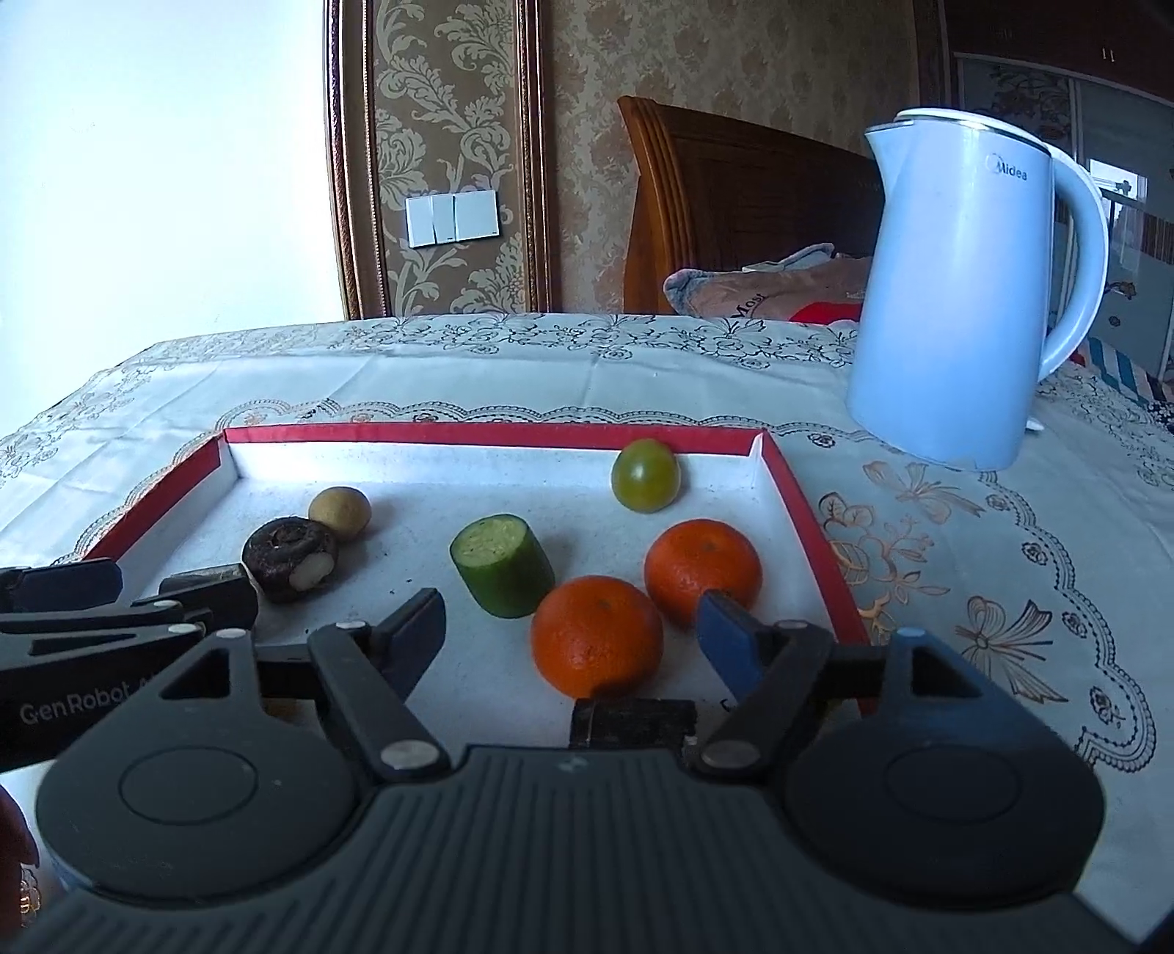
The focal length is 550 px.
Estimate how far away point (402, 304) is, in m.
0.918
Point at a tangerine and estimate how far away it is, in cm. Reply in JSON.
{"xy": [596, 634], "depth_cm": 15.6}
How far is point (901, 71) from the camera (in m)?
1.655
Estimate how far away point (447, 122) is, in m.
0.817
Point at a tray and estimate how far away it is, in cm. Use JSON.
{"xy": [430, 478], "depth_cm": 29.0}
